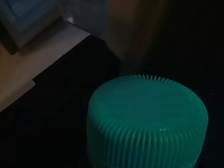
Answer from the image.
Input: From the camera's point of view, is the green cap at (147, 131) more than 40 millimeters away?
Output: yes
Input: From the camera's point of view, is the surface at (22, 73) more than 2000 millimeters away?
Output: no
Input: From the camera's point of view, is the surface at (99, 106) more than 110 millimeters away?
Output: no
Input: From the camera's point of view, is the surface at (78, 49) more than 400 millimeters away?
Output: yes
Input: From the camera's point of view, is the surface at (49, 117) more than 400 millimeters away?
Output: yes
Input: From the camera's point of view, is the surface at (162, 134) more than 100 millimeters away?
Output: no
